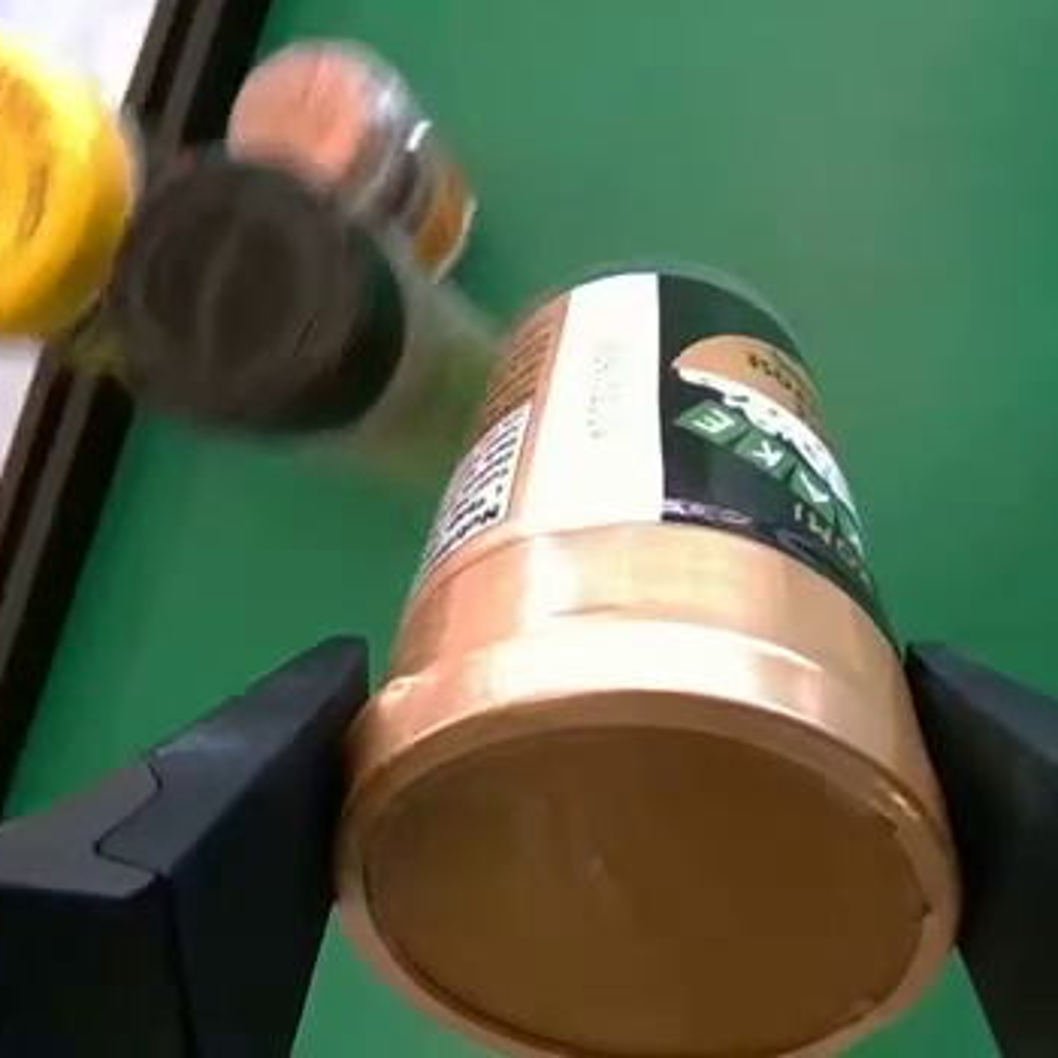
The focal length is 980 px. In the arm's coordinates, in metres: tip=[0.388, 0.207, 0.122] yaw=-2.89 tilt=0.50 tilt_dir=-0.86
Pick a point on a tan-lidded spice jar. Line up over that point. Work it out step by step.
Tan-lidded spice jar: at (624, 575)
Spot straight below the gripper: (634, 695)
Gap right in the picture ≈ 0.002 m
Gap up in the picture ≈ 0.012 m
Picture right, in the arm's axes = (cos(yaw), sin(yaw)) = (cos(-2.89), sin(-2.89)) = (-0.969, -0.249)
Picture up, in the arm's axes = (-sin(yaw), cos(yaw)) = (0.249, -0.969)
Move = gap right × picture right + gap up × picture up = 0.002 × (-0.969, -0.249) + 0.012 × (0.249, -0.969) = (0.001, -0.012) m
Goal = tip + move = (0.388, 0.207) + (0.001, -0.012) = (0.389, 0.195) m
Distance to move = √(0.001² + (-0.012)²) = 0.012 m
Lined up before moving (within 0.02 m)? 0.012 < 0.02, so yes
